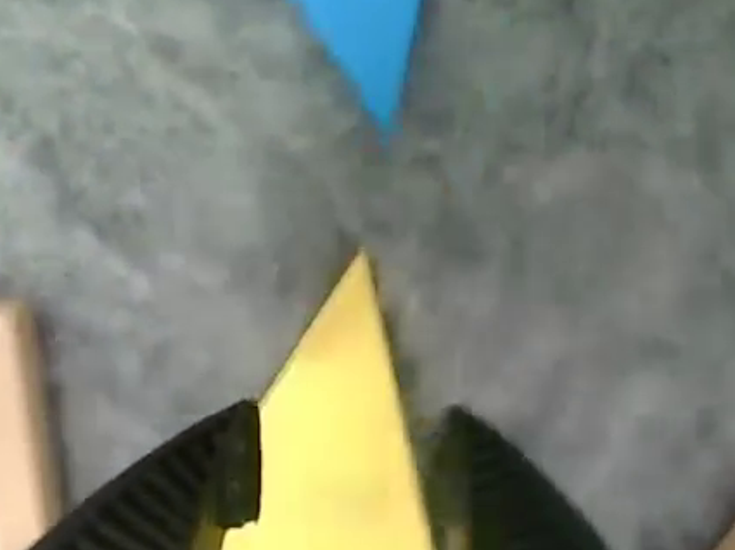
**Question:** How far away does the yellow triangle seen at (332, 478) sit from the point where this was shot?
**Answer:** 146 millimeters

**Question:** Checking: how far is the surface at (728, 116) from my camera right now?
**Answer:** 134 millimeters

**Question:** Along the viewing direction, how far away is the surface at (613, 87)?
**Answer:** 132 millimeters

**Question:** How far away from the viewer does the surface at (504, 134) sit?
**Answer:** 134 millimeters

**Question:** What distance is the surface at (75, 346) from the camera at?
**Answer:** 145 millimeters

**Question:** the depth at the surface at (154, 374)?
**Answer:** 147 millimeters

